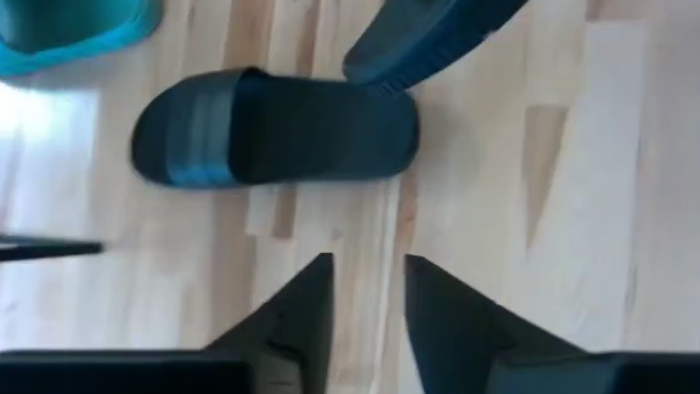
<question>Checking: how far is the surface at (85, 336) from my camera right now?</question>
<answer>Roughly 38.1 cm from the viewpoint.</answer>
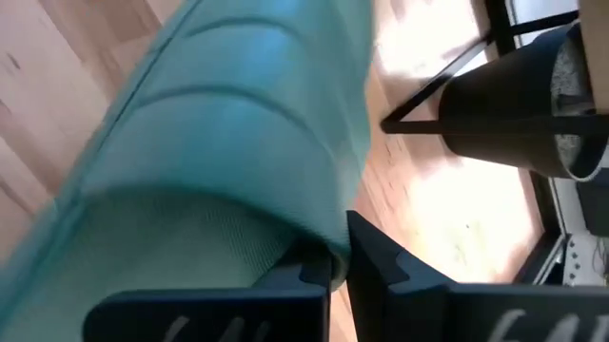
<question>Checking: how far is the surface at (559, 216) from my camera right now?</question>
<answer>Roughly 39.9 cm from the viewpoint.</answer>
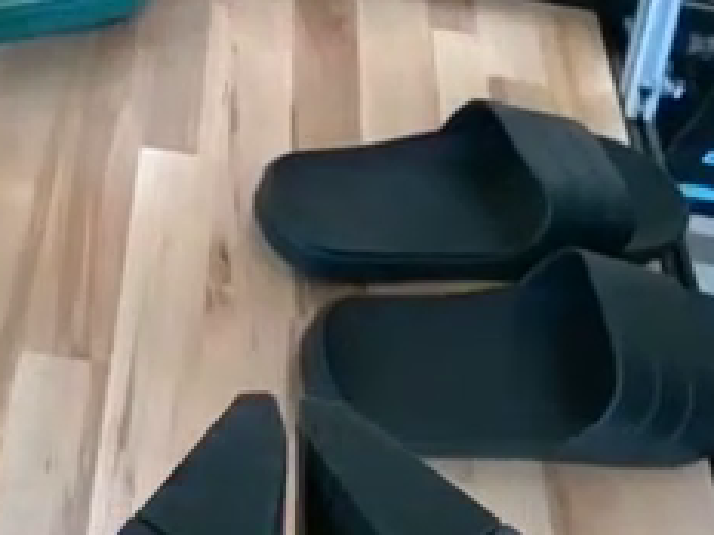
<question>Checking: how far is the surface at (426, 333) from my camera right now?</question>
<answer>Roughly 52.0 cm from the viewpoint.</answer>
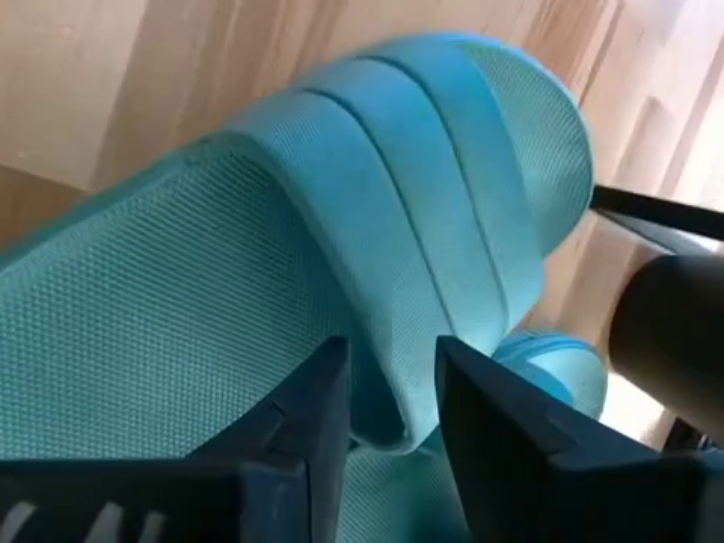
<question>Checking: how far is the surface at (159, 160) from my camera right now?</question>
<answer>Roughly 12.9 cm from the viewpoint.</answer>
